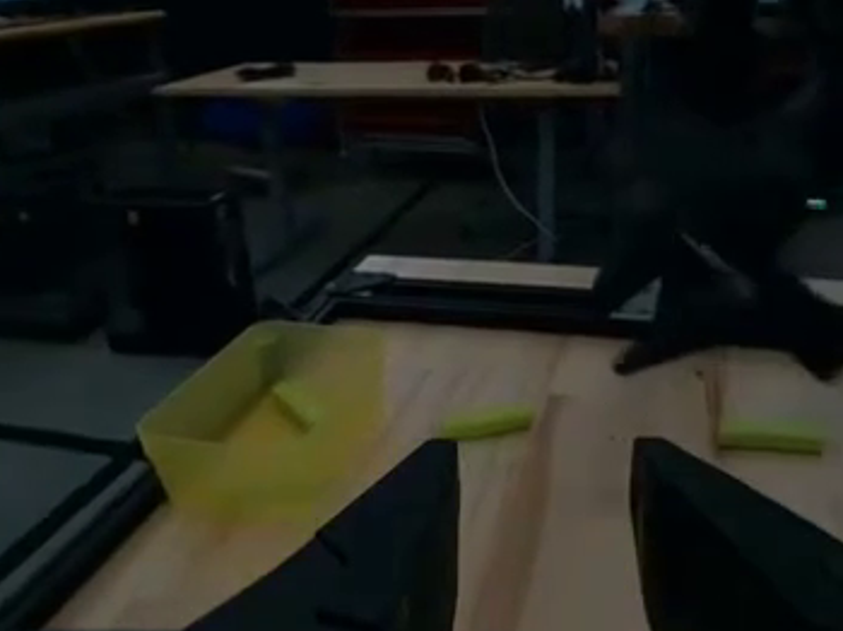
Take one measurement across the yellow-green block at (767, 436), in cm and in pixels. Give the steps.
Actual span ~ 7.8 cm
Opposite edges: (718, 435), (824, 439)
Span in pixels = sqrt((824 - 718)**2 + (439 - 435)**2) = 106 px
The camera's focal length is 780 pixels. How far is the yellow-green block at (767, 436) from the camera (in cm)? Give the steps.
Depth = focal length * actual span / span in pixels = 780 * 7.8 / 106 = 57.4 cm
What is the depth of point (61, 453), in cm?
212.4
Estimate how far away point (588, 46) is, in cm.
257.9
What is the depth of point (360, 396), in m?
0.649
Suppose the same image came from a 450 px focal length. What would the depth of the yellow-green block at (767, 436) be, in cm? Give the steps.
Depth = focal length * actual span / span in pixels = 450 * 7.8 / 106 = 33.1 cm
